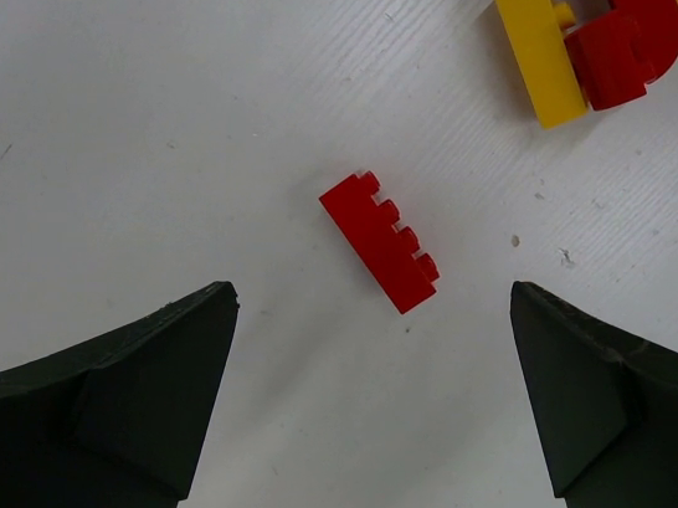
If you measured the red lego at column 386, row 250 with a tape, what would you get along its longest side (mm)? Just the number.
63
